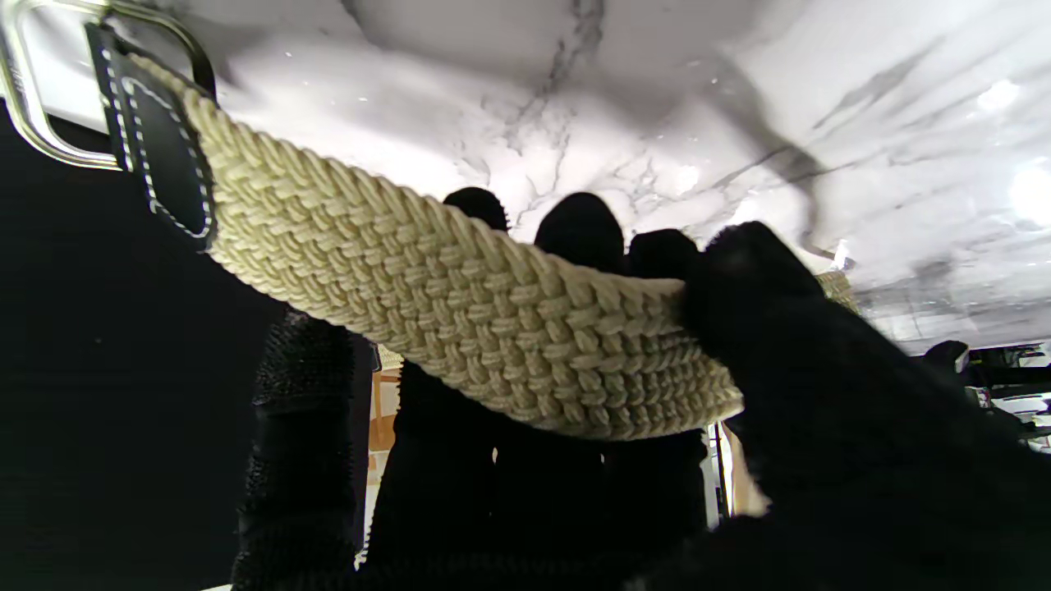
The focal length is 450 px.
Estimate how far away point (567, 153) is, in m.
0.163
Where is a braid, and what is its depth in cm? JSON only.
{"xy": [461, 313], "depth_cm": 8.6}
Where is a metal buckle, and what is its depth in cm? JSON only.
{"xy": [50, 99], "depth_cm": 12.8}
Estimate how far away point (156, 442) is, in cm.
14.2
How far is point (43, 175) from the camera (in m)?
0.132
